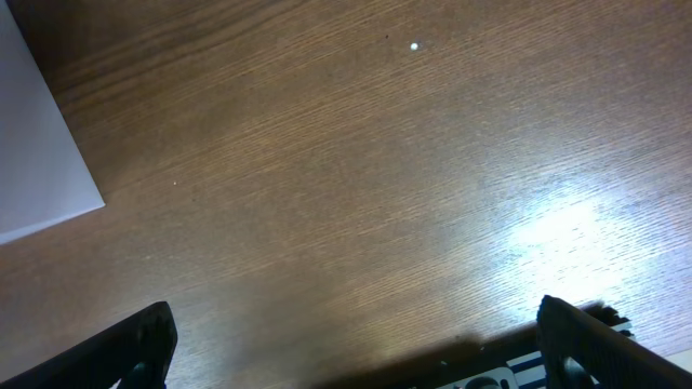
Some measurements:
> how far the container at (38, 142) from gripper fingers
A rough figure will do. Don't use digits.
twenty-eight centimetres
